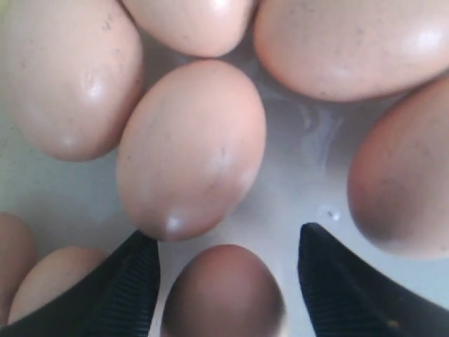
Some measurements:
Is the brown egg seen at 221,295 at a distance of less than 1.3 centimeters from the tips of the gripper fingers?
No

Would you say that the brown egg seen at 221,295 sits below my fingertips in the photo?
Yes

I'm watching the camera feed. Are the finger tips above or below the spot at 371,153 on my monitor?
Below

